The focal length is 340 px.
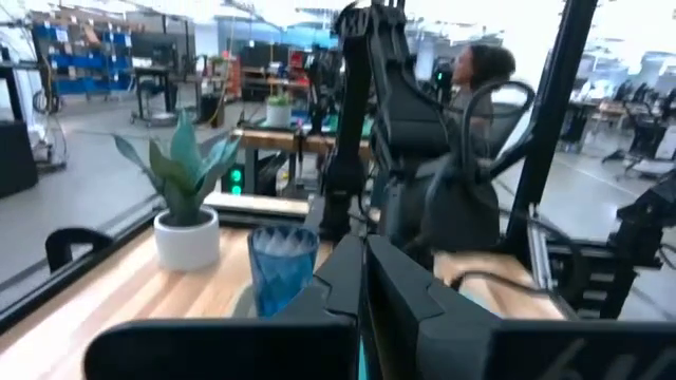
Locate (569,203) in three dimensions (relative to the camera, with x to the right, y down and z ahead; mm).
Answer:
(2339, 104, 3453)

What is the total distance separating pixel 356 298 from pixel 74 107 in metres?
6.188

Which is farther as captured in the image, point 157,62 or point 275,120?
point 157,62

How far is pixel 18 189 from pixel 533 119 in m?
3.785

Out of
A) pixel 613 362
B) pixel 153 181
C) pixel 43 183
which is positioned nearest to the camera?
pixel 613 362

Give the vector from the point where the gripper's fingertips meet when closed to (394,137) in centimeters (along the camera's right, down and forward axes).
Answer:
(4.4, -7.5, 23.4)

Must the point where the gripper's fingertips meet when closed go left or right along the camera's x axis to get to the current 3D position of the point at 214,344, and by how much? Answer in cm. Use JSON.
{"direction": "left", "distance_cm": 2.3}

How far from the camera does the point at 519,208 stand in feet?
2.166

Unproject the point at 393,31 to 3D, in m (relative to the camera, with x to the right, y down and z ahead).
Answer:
(0.063, -0.193, 0.405)

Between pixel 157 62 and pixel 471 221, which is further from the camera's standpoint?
pixel 157 62

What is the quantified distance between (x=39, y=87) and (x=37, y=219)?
80.02 inches

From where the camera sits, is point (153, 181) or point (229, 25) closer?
point (153, 181)

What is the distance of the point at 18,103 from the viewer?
3.419 meters

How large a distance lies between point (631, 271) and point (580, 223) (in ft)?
9.066

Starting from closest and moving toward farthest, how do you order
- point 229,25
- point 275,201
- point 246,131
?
point 275,201 < point 246,131 < point 229,25

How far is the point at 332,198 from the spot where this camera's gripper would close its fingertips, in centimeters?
56.9

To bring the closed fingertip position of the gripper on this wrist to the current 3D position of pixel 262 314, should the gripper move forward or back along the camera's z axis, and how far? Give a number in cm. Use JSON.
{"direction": "forward", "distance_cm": 35.1}

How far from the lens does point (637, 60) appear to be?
4.338m

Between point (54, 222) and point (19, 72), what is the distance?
2107mm

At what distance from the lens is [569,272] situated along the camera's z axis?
681 mm

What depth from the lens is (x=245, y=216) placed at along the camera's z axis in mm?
725

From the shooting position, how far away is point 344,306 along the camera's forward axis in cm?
6.3

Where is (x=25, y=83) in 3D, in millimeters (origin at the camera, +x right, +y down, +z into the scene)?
(-3222, -1119, 3470)

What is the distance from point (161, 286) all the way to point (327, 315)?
533mm

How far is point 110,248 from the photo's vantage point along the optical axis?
564mm

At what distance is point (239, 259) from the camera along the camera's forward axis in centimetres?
59.9

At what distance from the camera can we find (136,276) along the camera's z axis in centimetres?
52.3
